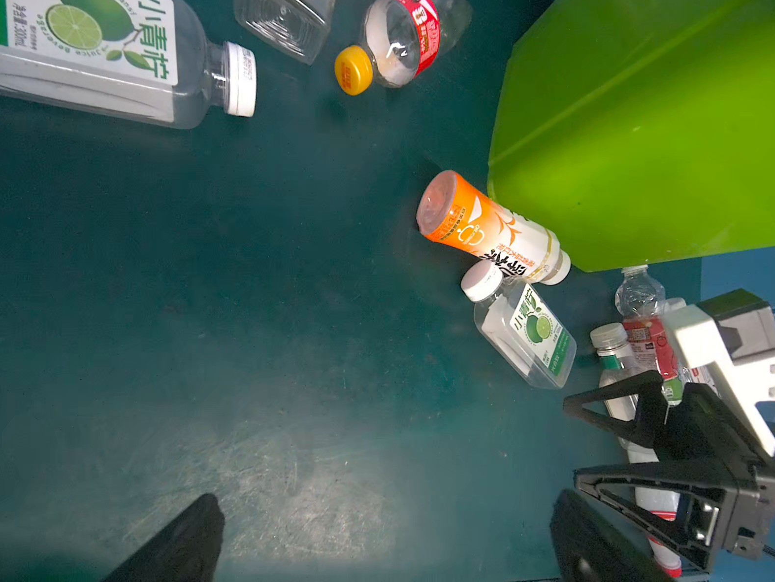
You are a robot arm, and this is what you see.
Direction to move the gripper sideways, away from the lime-labelled bottle at (112,53): right.
The lime-green bin at (680,137) is, relative to the gripper in this image, on the right.
The vertical direction in the image that takes the gripper away from the lime-labelled bottle at (112,53) is down.
